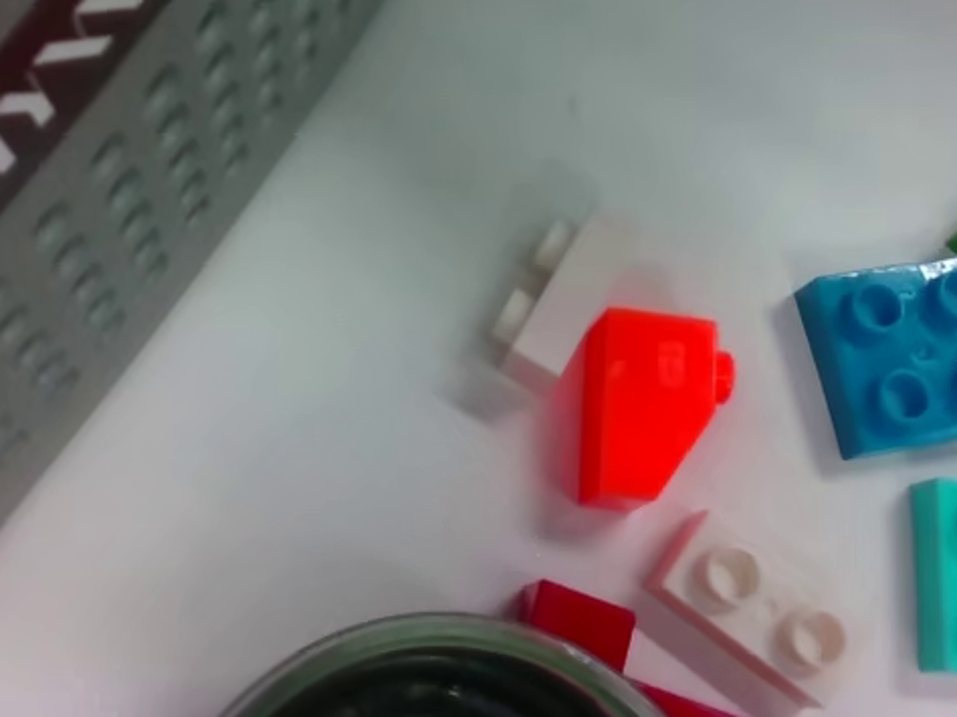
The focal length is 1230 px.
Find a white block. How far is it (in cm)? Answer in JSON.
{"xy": [741, 594], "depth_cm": 19.4}
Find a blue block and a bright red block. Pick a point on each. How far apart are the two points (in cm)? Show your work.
Blue block: pixel (917, 372), depth ≈ 21.0 cm
Bright red block: pixel (657, 382), depth ≈ 20.0 cm
Offset in the image plane ≈ 4.6 cm
Depth offset = 21.0 - 20.0 = 1.0 cm
Distance = √(offset in the image plane² + depth offset²) = √(4.6² + 1.0²) = 4.7 cm
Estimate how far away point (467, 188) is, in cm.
22.3
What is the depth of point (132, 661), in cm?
19.2
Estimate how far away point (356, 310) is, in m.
0.213
